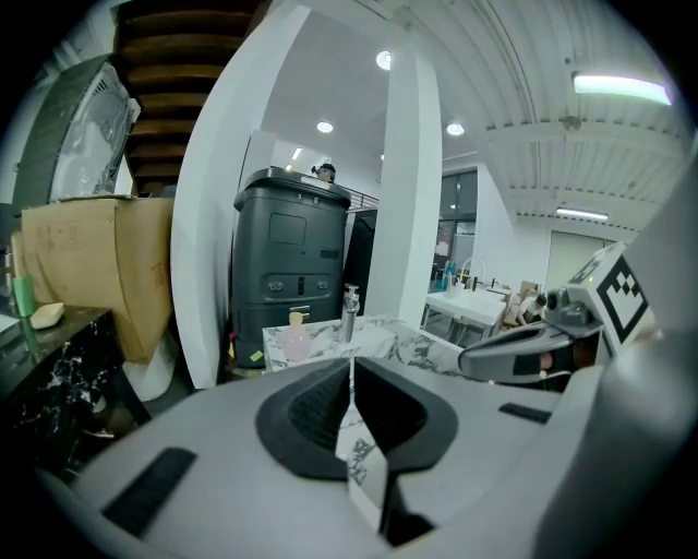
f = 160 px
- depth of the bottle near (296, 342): 0.4 meters
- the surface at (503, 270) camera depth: 4.2 meters
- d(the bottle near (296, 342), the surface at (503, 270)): 6.3 meters
